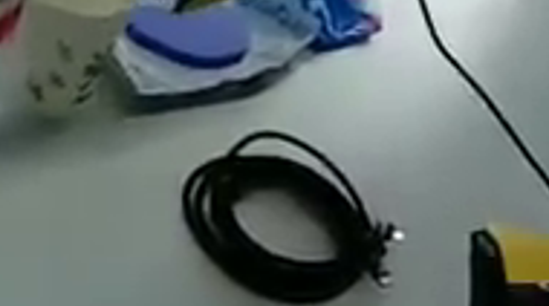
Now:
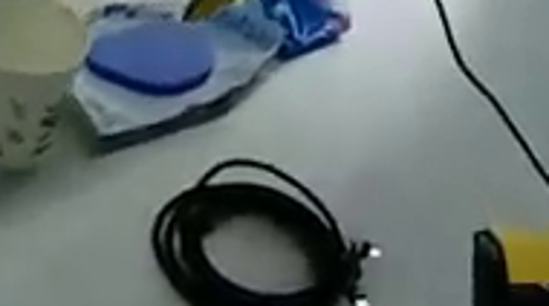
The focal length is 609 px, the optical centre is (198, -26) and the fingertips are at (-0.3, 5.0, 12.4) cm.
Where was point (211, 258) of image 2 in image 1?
[241, 223]
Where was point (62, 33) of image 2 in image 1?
out of view
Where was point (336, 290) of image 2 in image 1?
[360, 266]
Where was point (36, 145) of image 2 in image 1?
[77, 93]
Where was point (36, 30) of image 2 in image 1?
out of view
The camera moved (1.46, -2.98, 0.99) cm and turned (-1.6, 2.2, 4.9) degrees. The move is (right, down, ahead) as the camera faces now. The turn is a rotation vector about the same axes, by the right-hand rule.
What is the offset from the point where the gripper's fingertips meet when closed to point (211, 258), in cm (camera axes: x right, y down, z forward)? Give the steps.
Match in image 1: (241, 223)
Lens distortion: too large to triangulate
Depth ≈ 30.8 cm
Right of the camera ≈ 0.7 cm
Down from the camera ≈ 15.6 cm
Offset = (right, down, depth) - fingertips = (0.7, 15.6, 30.8) - (-0.3, 5.0, 12.4) = (1.0, 10.6, 18.4) cm
If I closed now, would that point be between the fingertips? no
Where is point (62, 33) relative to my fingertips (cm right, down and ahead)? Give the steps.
Match in image 1: out of view, so can't triangulate
Depth ≈ 32.2 cm
Right of the camera ≈ -7.4 cm
Down from the camera ≈ 3.2 cm
Offset = (right, down, depth) - fingertips = (-7.4, 3.2, 32.2) - (-0.3, 5.0, 12.4) = (-7.1, -1.8, 19.8) cm
If I closed now, would that point be between the fingertips? no
